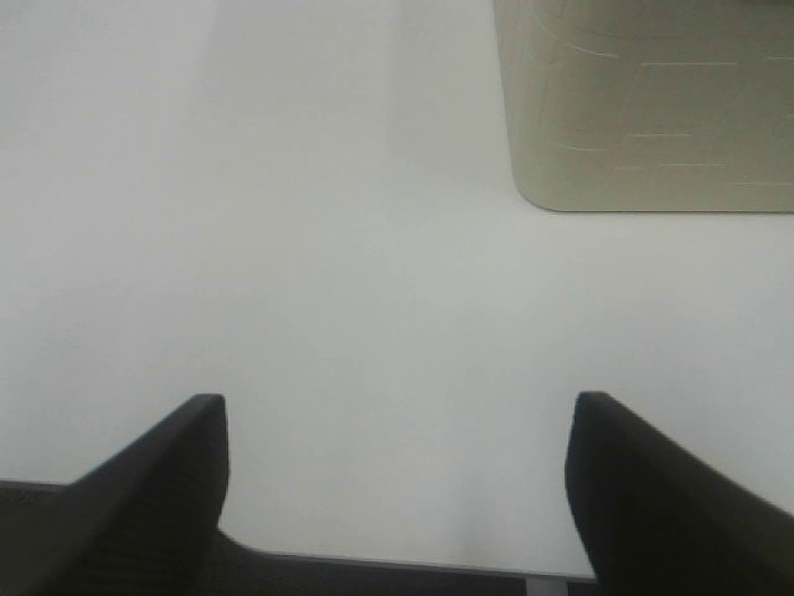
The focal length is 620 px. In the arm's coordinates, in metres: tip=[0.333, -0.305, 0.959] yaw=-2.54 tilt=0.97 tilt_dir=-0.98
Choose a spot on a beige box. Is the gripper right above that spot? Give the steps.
Beige box: at (645, 112)
Where the gripper would land: below the image
Offset right in the image ≈ 0.135 m
Offset up in the image ≈ 0.213 m
Image right, in the arm's axes = (cos(yaw), sin(yaw)) = (cos(-2.54), sin(-2.54)) = (-0.824, -0.566)
Image up, in the arm's axes = (-sin(yaw), cos(yaw)) = (0.566, -0.824)
Move = offset right × image right + offset up × image up = 0.135 × (-0.824, -0.566) + 0.213 × (0.566, -0.824) = (0.009, -0.252) m
Target = tip + move = (0.333, -0.305) + (0.009, -0.252) = (0.342, -0.557) m
Distance to move = √(0.009² + (-0.252)²) = 0.252 m
Lined up (within 0.02 m)? 0.252 ≥ 0.02, so no
